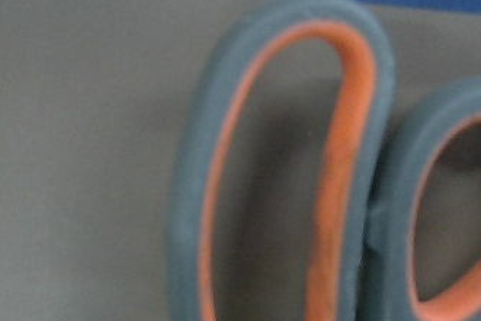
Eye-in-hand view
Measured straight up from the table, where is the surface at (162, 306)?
0.0 centimetres
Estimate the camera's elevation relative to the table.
13.6 centimetres
